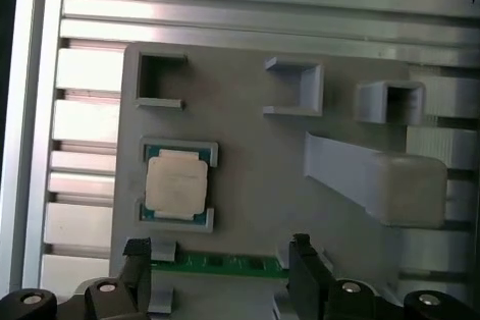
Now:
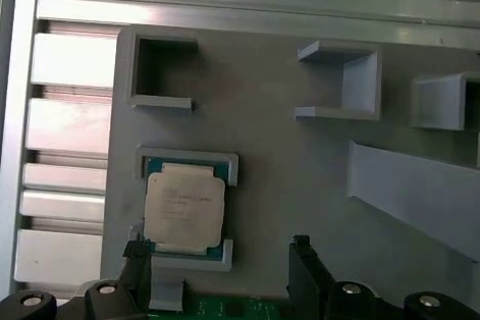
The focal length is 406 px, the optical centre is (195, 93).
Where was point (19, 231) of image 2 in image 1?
[48, 204]
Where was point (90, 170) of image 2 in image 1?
[103, 156]
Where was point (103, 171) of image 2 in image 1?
[113, 157]
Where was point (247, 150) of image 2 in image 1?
[224, 139]
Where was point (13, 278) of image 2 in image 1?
[43, 241]
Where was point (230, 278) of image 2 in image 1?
[212, 239]
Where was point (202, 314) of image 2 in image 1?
[190, 264]
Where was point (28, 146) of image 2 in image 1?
[53, 137]
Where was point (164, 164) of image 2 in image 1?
[161, 150]
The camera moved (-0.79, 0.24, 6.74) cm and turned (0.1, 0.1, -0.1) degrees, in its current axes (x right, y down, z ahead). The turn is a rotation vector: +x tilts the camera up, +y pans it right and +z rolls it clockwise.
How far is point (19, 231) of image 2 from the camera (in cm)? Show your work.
Match in image 1: (48, 204)
Lens distortion: small
Corrected for the turn = (48, 204) rotated by (-0.1, -0.1, 0.1) degrees = (47, 205)
Shift in x = 47 - 19 = 28 px
Pixels from centre = 47 - 195 = -148 px
Depth = (focal length · move right - pixels from centre · move ahead) / shift = (406 · (-0.79) - (-148) · 6.74) / 28 = (-320.74 - (-997.52)) / 28 = 676.78 / 28 = 24.2 cm
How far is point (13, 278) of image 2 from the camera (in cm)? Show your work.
Match in image 1: (43, 241)
Lens distortion: small
Corrected for the turn = (43, 241) rotated by (-0.1, -0.1, 0.1) degrees = (42, 242)
Shift in y = 242 - 278 = -36 px
Pixels from centre = 242 - 93 = 149 px
Depth = (focal length · move down - pixels from centre · move ahead) / shift = (406 · 0.24 - 149 · 6.74) / (-36) = (97.44 - 1004.26) / (-36) = -906.82 / (-36) = 25.2 cm
